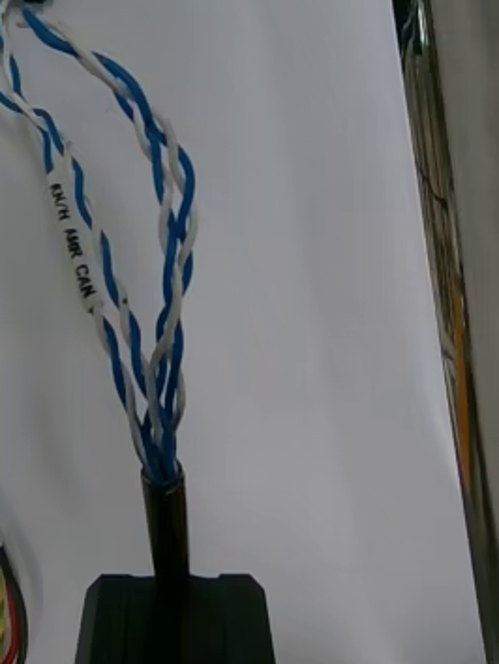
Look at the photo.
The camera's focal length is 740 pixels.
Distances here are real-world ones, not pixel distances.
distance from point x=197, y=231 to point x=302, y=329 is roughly 3.0 cm
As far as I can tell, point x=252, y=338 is 15.1 cm from the camera.
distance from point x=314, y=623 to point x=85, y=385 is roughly 7.9 cm
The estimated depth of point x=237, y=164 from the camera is 13.7 cm.
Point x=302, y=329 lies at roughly 15.2 cm from the camera.
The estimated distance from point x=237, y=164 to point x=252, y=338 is 3.5 cm.
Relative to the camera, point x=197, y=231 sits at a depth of 14.0 cm.
